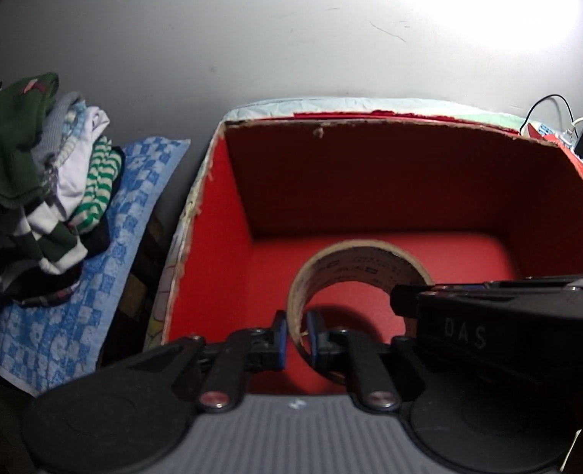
Q1. i need the depth for pixel (349,57)
Give it in mm. Just the number.
A1. 368

Q2. If I'm looking through this camera, how far away is pixel (296,96), in mm? Just the number.
A2. 431

Q3. In this image, which is closer: pixel (177,307) or pixel (373,184)?
A3. pixel (177,307)

